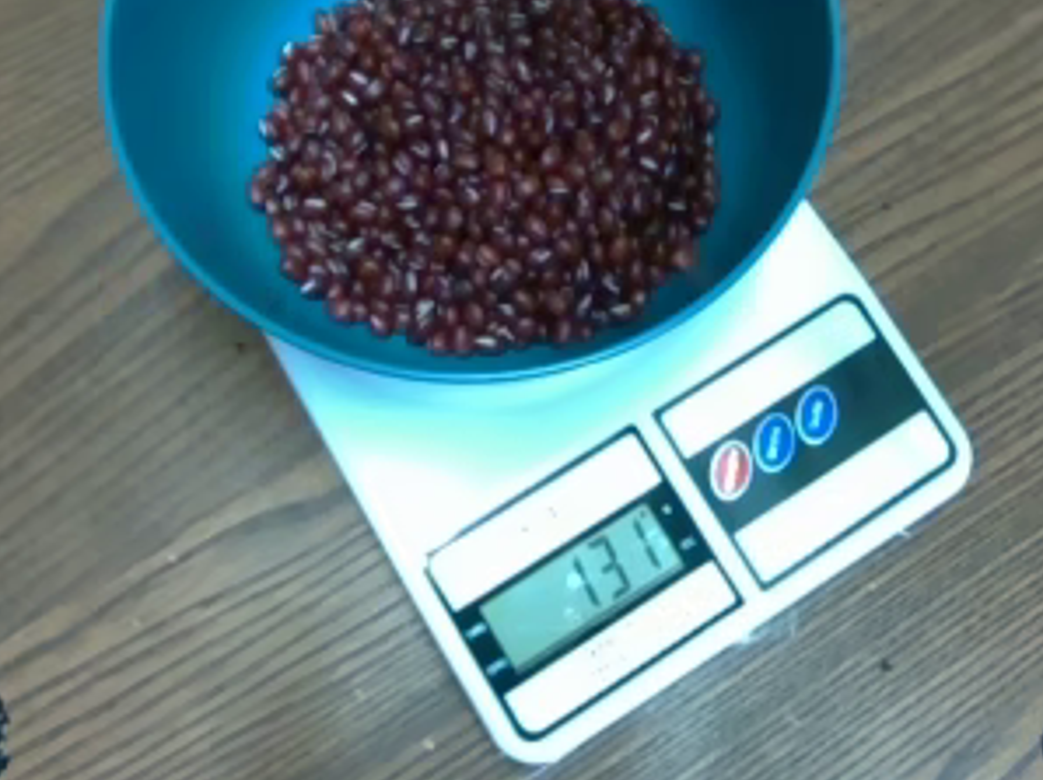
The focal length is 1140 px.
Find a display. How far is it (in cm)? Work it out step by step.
Position in the image: (596, 575)
Opposite edges: (499, 639), (667, 531)
Size in pixels = sqrt((667 - 499)^2 + (639 - 531)^2) = 200 px
Real size ≈ 5.3 cm
Distance from the camera = focal length * real size / size in pixels = 1140 * 5.3 / 200 = 30.2 cm
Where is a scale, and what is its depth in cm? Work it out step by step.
Position in the image: (621, 501)
Opposite edges: (392, 565), (874, 294)
Size in pixels = sqrt((874 - 392)^2 + (565 - 294)^2) = 553 px
Real size ≈ 15.5 cm
Distance from the camera = focal length * real size / size in pixels = 1140 * 15.5 / 553 = 32.0 cm
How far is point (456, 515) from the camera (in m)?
0.31
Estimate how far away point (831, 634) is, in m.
0.32
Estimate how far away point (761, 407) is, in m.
0.32
